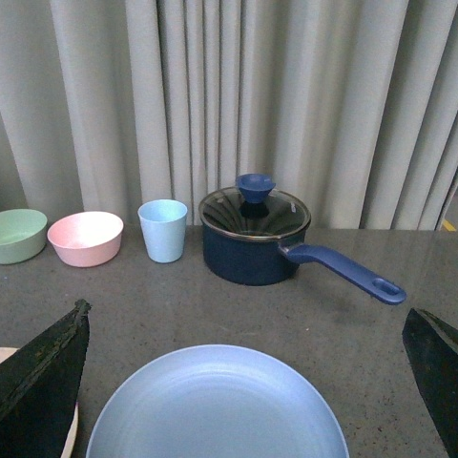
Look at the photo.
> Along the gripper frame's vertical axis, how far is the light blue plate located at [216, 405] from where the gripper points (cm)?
Down: 27.5 centimetres.
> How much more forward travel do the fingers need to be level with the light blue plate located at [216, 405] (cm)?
Approx. 17.0 centimetres.
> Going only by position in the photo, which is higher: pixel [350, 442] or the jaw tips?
The jaw tips.
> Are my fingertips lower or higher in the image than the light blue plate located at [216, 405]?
Higher.
